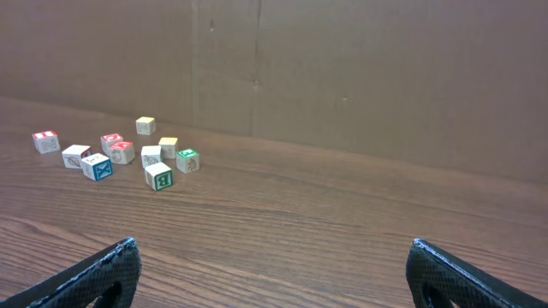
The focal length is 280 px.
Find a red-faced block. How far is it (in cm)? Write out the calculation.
Location: (45, 140)
Edges: (43, 132), (48, 151)
Size in the image = √((48 - 43)² + (151 - 132)²) = 20 px
Real size ≈ 3.6 cm
Distance from the camera = focal length × real size / size in the image = 280 × 3.6 / 20 = 50.4 cm
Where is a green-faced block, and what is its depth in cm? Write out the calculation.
Location: (186, 160)
Edges: (187, 149), (187, 173)
Size in the image = 173 - 149 = 24 px
Real size ≈ 4.1 cm
Distance from the camera = focal length × real size / size in the image = 280 × 4.1 / 24 = 47.8 cm
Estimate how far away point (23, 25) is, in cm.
68.3
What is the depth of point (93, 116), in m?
0.68
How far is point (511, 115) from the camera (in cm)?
51.6
